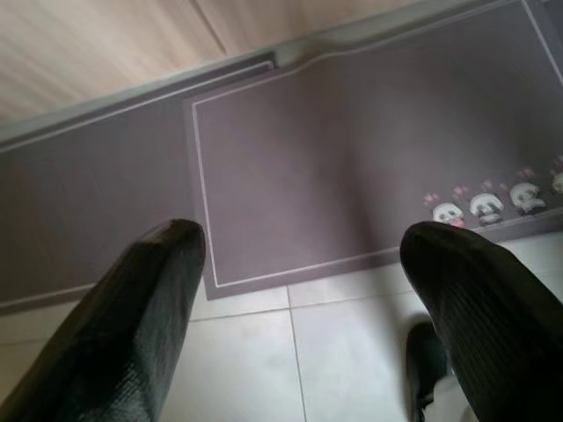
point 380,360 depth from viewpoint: 0.593 m.
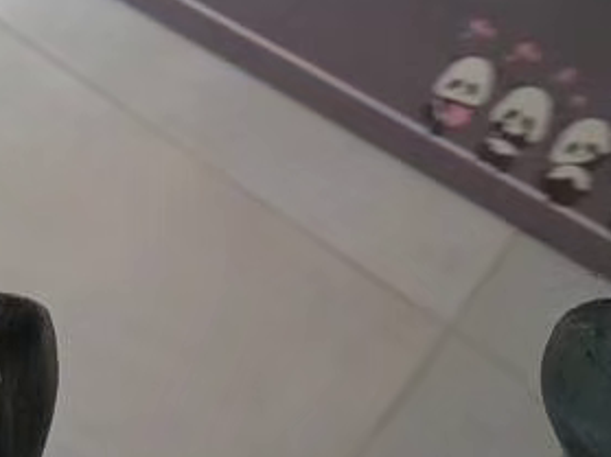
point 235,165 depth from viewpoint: 0.679 m.
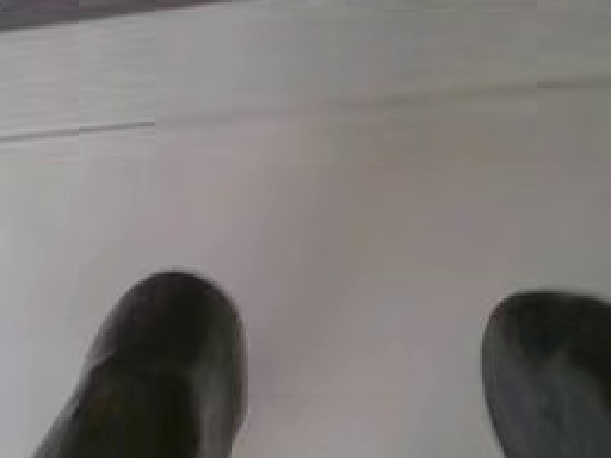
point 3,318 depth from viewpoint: 0.608 m.
